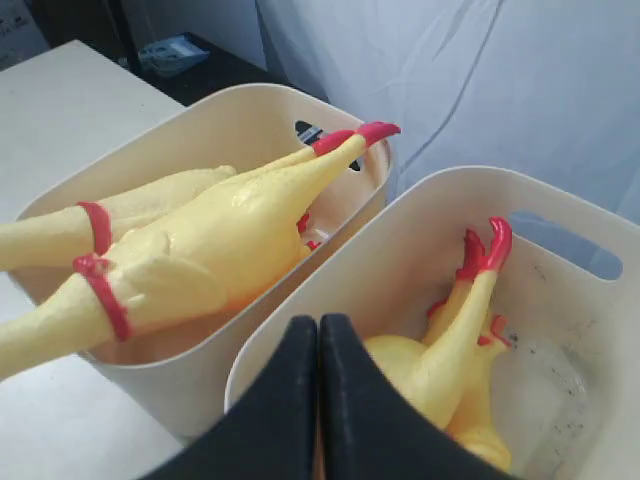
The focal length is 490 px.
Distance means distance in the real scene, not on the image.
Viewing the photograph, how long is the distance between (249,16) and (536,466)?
90.7 centimetres

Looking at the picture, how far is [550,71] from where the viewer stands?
16.28 inches

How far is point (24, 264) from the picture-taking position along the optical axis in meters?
0.295

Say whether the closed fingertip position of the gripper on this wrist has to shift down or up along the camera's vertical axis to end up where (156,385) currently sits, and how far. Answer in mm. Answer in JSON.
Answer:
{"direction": "down", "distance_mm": 57}

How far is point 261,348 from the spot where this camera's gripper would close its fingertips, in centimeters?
14.5

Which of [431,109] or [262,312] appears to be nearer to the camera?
[262,312]

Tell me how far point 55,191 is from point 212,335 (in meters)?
0.173

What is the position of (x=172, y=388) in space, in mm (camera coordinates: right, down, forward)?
(-81, 95, 277)

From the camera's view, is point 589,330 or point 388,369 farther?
point 589,330

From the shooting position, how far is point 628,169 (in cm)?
40.9

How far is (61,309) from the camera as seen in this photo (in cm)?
23.8

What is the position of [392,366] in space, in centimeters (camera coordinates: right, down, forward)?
(4.4, 8.7, 29.3)

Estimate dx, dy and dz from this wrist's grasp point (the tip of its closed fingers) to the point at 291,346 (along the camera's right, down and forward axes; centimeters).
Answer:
(-0.7, -0.8, -2.2)

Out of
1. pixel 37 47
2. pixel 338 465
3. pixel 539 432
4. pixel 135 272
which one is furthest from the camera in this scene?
pixel 37 47

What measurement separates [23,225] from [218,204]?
0.397ft

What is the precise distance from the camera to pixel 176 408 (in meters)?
0.301

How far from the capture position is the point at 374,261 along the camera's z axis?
1.055 ft

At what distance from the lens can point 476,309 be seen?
305 mm

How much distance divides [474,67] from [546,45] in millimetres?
74

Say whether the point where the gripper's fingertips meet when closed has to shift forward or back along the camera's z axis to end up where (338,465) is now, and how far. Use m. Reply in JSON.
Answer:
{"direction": "back", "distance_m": 0.058}

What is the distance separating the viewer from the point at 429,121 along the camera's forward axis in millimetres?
550

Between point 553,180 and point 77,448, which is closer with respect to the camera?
point 77,448

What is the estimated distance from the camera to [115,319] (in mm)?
242

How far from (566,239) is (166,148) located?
1.242ft

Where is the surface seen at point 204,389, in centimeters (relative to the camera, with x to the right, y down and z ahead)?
(-6.7, 10.1, 29.2)

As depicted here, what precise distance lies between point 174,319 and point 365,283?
0.126 metres

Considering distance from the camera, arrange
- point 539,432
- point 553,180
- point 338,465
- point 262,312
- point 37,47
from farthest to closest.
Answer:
1. point 37,47
2. point 553,180
3. point 539,432
4. point 262,312
5. point 338,465
